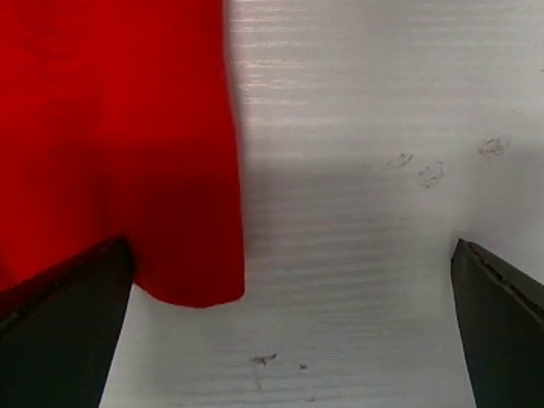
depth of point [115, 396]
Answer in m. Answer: 0.182 metres.
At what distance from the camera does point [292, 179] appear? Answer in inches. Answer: 5.6 inches.
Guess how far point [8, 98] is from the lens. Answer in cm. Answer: 13.3 centimetres.
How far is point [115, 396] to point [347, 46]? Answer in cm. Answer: 12.4 centimetres.
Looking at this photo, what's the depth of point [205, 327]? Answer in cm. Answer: 16.6 centimetres.
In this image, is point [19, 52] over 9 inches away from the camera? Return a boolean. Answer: False
